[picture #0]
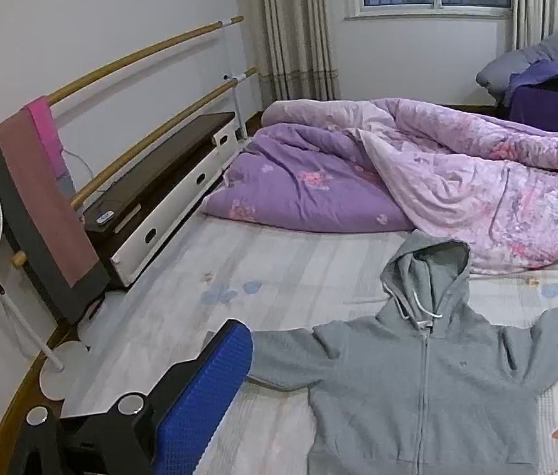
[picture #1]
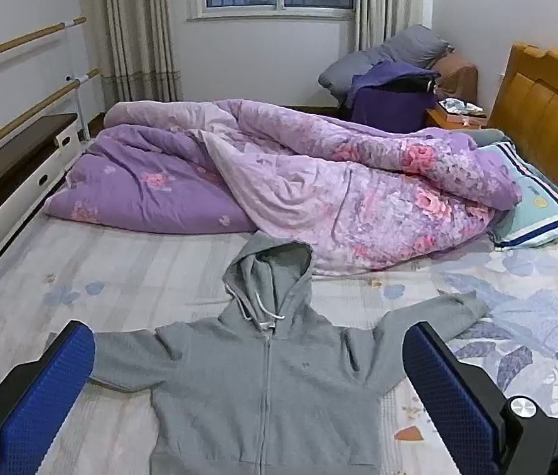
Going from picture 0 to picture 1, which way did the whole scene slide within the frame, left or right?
left

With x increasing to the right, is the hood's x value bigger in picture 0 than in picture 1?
yes

